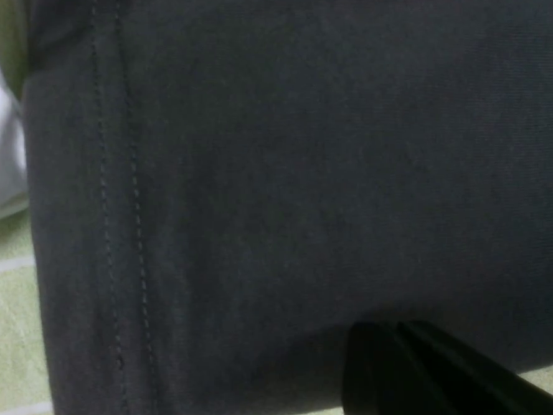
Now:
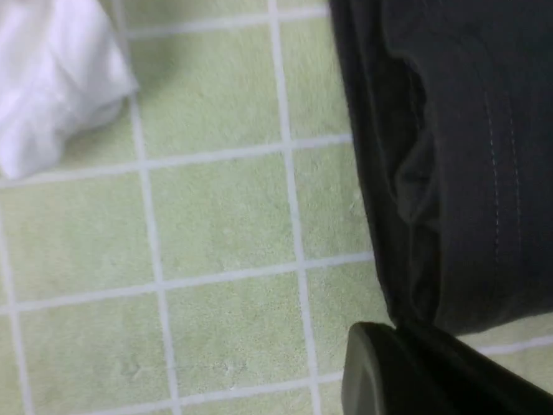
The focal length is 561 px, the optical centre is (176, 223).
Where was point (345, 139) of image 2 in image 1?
hidden
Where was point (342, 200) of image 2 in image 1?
hidden
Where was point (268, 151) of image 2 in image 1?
hidden
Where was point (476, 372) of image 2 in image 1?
on the gripper
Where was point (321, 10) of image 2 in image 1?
hidden
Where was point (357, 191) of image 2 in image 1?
hidden
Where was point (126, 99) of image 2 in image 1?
hidden
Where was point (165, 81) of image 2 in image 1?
hidden
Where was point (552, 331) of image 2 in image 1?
hidden
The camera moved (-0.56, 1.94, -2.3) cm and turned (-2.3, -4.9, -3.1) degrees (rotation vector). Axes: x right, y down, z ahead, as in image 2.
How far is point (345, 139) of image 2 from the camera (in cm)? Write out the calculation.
In image 1: hidden, so can't triangulate
Estimated depth: about 18.0 cm
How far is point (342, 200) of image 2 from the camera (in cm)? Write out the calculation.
In image 1: hidden, so can't triangulate
Estimated depth: about 18.3 cm
